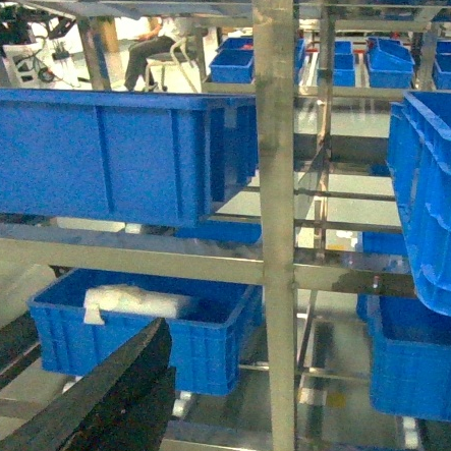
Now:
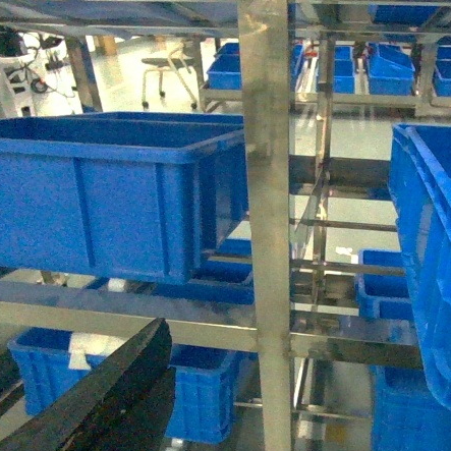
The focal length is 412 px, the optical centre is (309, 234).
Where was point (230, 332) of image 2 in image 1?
[238, 265]
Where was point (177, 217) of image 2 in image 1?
[190, 162]
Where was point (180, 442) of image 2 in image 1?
[188, 395]
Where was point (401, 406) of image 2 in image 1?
[397, 356]
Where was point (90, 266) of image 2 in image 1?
[109, 209]
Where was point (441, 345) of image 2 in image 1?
[429, 261]
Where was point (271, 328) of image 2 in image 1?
[276, 260]
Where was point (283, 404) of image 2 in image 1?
[286, 339]
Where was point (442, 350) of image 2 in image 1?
[429, 265]
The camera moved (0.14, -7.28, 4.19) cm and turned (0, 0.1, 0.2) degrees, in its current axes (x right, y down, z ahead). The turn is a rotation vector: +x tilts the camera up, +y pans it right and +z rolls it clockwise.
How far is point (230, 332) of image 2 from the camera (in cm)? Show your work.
In image 1: (238, 265)
Lens distortion: small
With the camera's turn undone = (238, 265) rotated by (0, -0.1, -0.2) degrees = (237, 265)
Parallax in y = 265 - 332 = -67 px
Pixels from centre = 265 - 234 = 31 px
Depth = (focal length * move down - pixels from centre * move ahead) / parallax = (412 * (-7.28) - 31 * 4.19) / (-67) = (-2999.36 - 129.89) / (-67) = -3129.25 / (-67) = 46.7 cm
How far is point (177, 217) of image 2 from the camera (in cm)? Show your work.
In image 1: (190, 162)
Lens distortion: small
With the camera's turn undone = (190, 162) rotated by (0, -0.1, -0.2) degrees = (189, 162)
Parallax in y = 162 - 217 = -55 px
Pixels from centre = 162 - 234 = -72 px
Depth = (focal length * move down - pixels from centre * move ahead) / parallax = (412 * (-7.28) - (-72) * 4.19) / (-55) = (-2999.36 - (-301.68)) / (-55) = -2697.68 / (-55) = 49.0 cm
